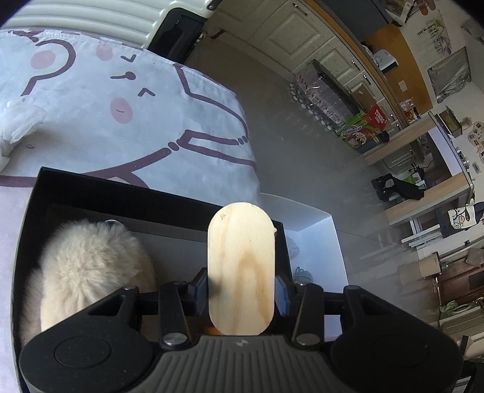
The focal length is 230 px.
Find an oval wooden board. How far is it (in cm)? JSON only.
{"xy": [241, 229], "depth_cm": 14.7}
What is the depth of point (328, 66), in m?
1.091
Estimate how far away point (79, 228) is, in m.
0.106
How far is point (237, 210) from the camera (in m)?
0.150
